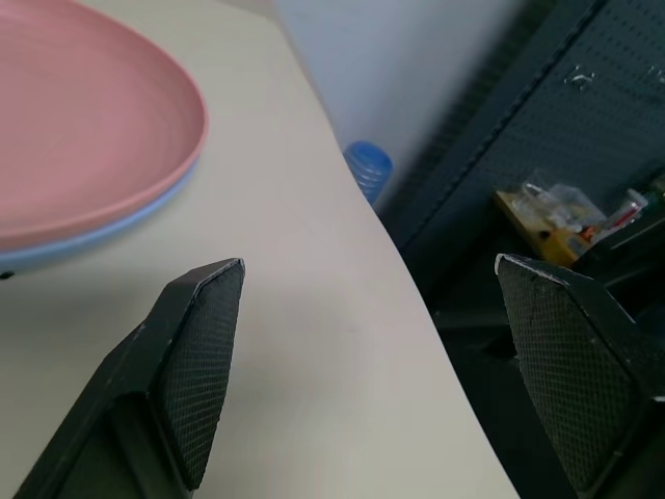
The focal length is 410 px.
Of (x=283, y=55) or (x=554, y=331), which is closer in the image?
(x=554, y=331)

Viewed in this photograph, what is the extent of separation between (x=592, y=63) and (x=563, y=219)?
1.356 ft

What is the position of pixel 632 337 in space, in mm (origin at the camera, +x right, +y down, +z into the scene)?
(47, 14, 63)

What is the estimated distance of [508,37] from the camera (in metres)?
0.863

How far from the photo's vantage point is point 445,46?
844 mm

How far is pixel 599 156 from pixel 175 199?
1.144m

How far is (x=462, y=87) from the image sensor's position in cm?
91.0

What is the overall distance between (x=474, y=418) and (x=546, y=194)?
101.8 centimetres

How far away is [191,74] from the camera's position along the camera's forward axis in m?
0.308

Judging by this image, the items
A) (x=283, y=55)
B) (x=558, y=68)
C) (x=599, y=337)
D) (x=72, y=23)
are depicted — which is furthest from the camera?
(x=558, y=68)

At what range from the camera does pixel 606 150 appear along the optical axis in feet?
3.348

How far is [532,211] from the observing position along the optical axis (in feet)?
3.366

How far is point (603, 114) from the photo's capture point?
0.921m

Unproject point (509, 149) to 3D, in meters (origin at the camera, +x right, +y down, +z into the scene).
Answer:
(0.406, -0.217, 0.915)

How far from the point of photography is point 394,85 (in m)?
0.873

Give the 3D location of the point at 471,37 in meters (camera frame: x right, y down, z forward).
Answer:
(0.296, -0.432, 0.846)

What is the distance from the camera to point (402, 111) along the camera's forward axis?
91.1 centimetres

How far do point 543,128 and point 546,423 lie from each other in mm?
970

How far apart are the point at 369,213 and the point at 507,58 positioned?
0.803 meters

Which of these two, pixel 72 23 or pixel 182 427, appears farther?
pixel 72 23

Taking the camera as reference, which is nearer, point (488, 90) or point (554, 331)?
point (554, 331)

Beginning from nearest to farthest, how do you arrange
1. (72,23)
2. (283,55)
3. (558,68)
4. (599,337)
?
(599,337), (72,23), (283,55), (558,68)
